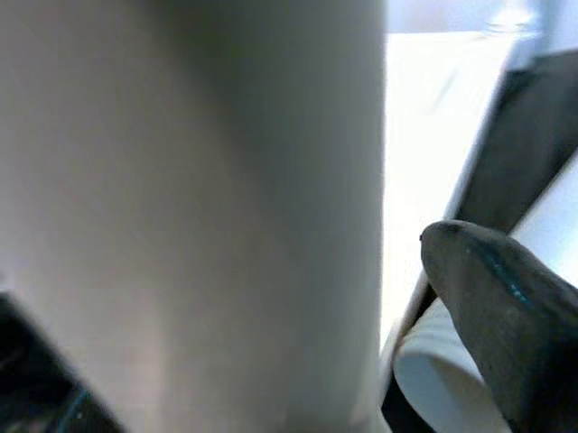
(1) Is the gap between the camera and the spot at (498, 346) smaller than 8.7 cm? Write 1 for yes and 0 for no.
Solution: 1
